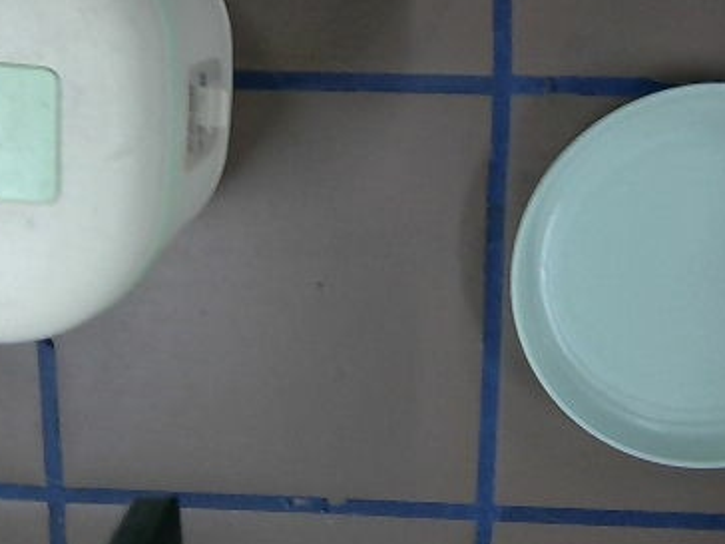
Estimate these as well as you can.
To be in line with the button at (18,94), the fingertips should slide 12.8 centimetres left.
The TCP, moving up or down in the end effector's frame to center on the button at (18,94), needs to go 7.2 centimetres up.
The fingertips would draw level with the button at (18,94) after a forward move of 13.5 centimetres.
